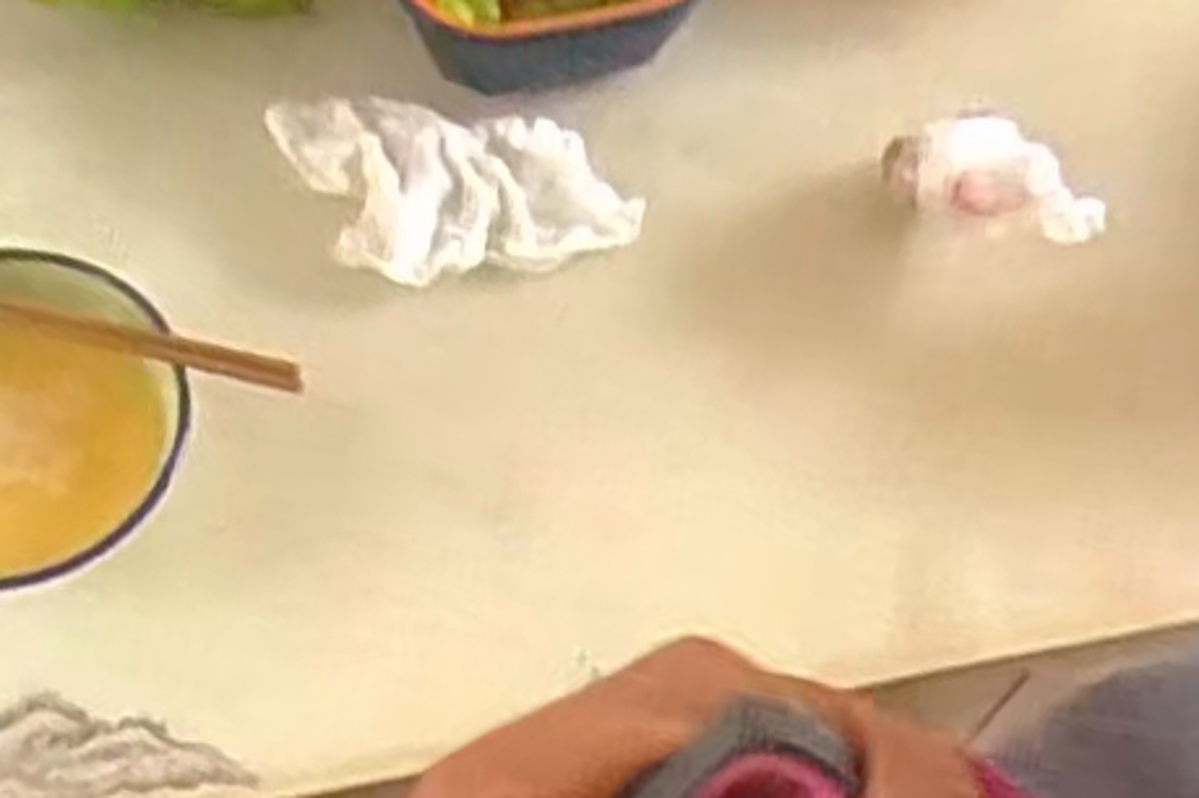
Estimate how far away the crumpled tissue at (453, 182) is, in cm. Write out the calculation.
Endpoints: (265, 118), (641, 230)
Physical span ≈ 20.8 cm
Apparent span = sqrt((641 - 265)^2 + (230 - 118)^2) = 392 px
Focal length ≈ 1570 px
Depth = focal length * physical span / apparent span = 1570 * 20.8 / 392 = 83.3 cm
